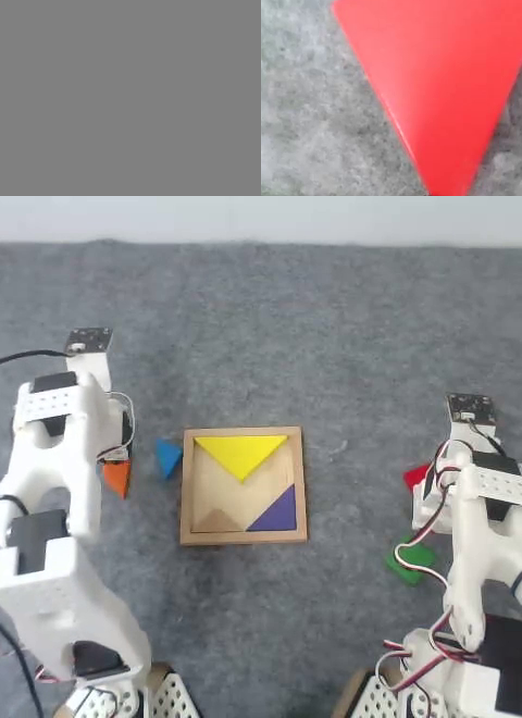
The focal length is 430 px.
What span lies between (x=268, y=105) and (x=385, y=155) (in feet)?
0.119

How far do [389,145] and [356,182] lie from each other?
0.016 metres

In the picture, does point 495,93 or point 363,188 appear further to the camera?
point 363,188

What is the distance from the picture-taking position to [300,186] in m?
0.136

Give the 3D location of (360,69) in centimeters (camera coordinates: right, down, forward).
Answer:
(-0.8, -0.8, 12.4)

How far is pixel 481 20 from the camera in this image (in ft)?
0.347

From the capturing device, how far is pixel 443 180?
0.387 feet

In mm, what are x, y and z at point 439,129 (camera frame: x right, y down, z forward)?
(13, 8, 115)

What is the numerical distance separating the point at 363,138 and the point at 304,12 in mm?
38

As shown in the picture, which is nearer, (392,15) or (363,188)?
(392,15)

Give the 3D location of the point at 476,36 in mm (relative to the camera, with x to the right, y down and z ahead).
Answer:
(21, -15, 107)

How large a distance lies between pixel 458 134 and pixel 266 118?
0.057 metres

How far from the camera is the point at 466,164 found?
115mm

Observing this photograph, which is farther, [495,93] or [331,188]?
[331,188]

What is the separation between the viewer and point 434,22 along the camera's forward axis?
108mm

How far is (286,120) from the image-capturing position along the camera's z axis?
131 mm

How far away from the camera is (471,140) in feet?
0.372

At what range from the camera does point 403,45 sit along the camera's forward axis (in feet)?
0.364

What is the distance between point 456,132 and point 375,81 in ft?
0.082

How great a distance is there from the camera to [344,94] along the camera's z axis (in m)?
0.126
